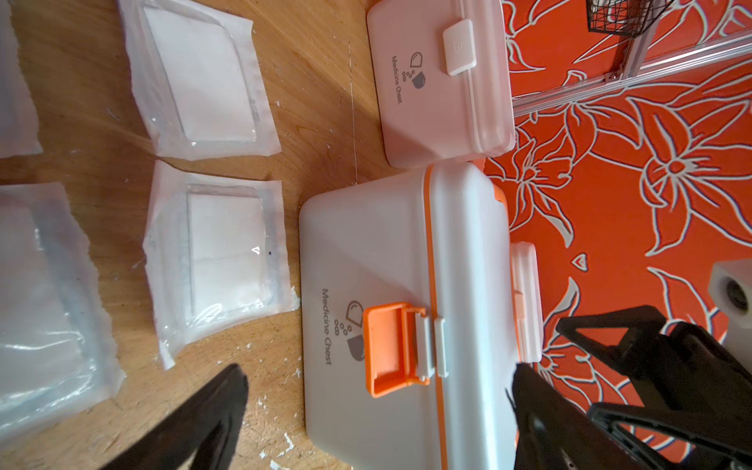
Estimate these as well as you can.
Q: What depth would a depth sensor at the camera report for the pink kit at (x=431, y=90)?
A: It's about 32.1 cm away.
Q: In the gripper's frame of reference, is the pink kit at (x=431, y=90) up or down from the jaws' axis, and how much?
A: The pink kit at (x=431, y=90) is 8.2 cm up.
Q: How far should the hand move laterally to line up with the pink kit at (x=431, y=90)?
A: Something like 6.2 cm right.
